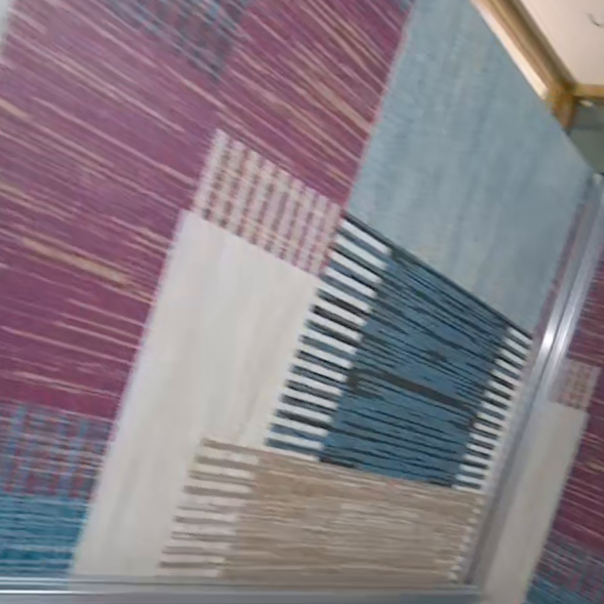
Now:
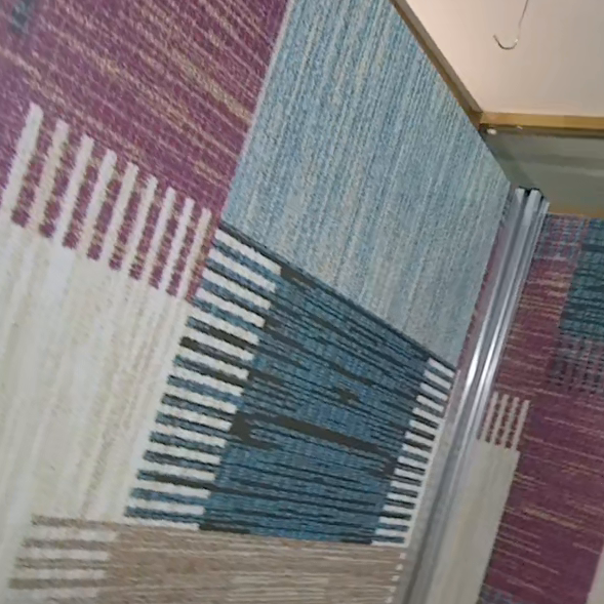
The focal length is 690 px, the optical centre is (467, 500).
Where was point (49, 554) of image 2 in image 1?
[212, 469]
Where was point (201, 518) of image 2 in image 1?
[320, 452]
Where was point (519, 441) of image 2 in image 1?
[588, 403]
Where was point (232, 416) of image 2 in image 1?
[347, 371]
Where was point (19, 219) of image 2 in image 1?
[206, 216]
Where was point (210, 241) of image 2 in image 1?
[337, 229]
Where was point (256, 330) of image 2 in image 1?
[368, 301]
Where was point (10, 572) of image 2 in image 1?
[185, 481]
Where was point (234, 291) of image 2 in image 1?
[352, 269]
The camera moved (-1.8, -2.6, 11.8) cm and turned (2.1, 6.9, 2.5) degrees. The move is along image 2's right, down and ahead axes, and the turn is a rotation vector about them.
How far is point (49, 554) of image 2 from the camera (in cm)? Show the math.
In image 1: (212, 469)
Lens distortion: small
Without the rotation = (212, 469) rotated by (-2.1, -6.9, -2.5) degrees = (112, 507)
Shift in x = 112 - 49 = 63 px
Pixels from centre = 112 - 467 = -355 px
Depth = (focal length * move right - pixels from centre * move ahead) / shift = (690 * (-1.8) - (-355) * 11.8) / 63 = (-1242 - (-4189)) / 63 = 2947 / 63 = 46.8 cm
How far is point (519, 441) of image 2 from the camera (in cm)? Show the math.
In image 1: (588, 403)
Lens distortion: small
Without the rotation = (588, 403) rotated by (-2.1, -6.9, -2.5) degrees = (500, 427)
Shift in x = 500 - 519 = -19 px
Pixels from centre = 500 - 467 = 33 px
Depth = (focal length * move right - pixels from centre * move ahead) / shift = (690 * (-1.8) - 33 * 11.8) / (-19) = (-1242 - 389.4) / (-19) = -1631.4 / (-19) = 85.9 cm
